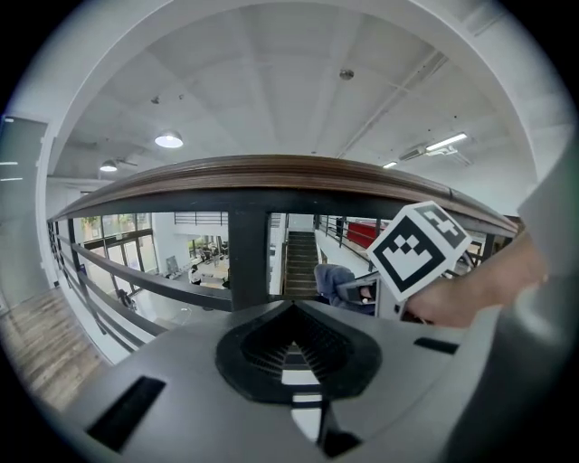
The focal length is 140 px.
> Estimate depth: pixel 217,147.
The estimated depth of pixel 217,147 from the camera is 4.60 m.
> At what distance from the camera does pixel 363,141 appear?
Pixel 363,141 is at a depth of 3.80 m.
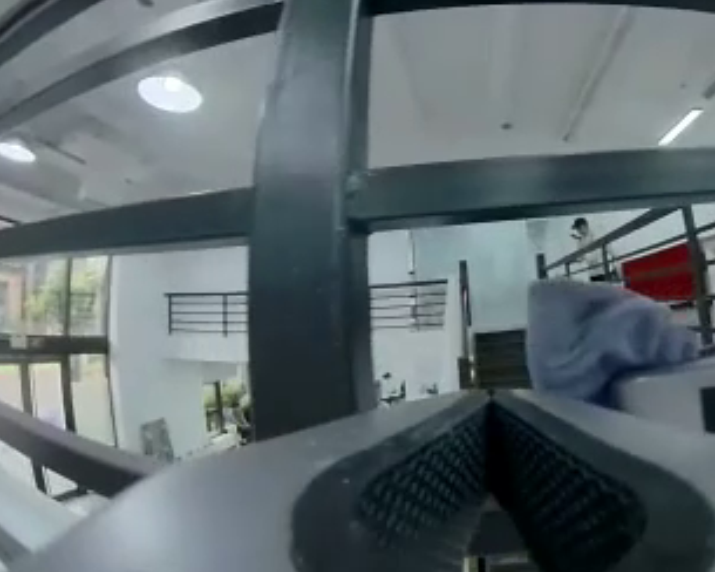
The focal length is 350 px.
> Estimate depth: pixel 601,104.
The estimated depth of pixel 601,104 from the camera is 4.11 m.
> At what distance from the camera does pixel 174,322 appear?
Pixel 174,322 is at a depth of 8.03 m.
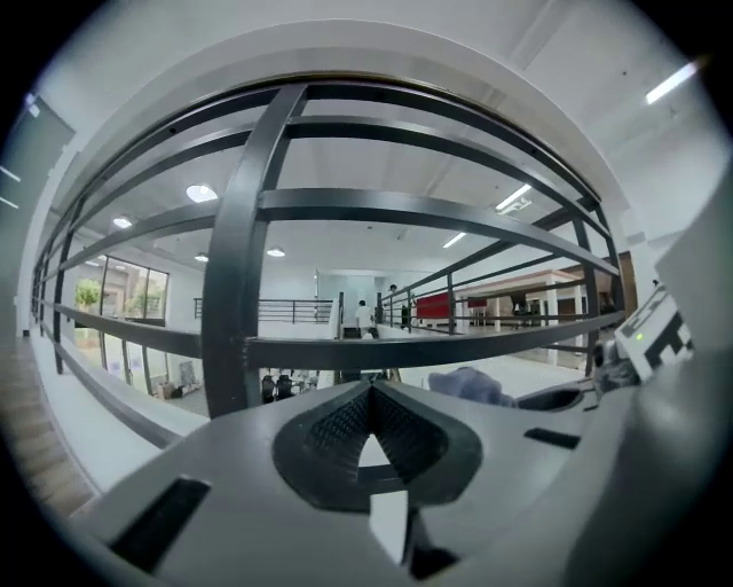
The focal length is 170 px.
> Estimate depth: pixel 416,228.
The estimated depth of pixel 416,228 from the camera is 5.81 m.
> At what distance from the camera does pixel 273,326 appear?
Pixel 273,326 is at a depth of 5.78 m.
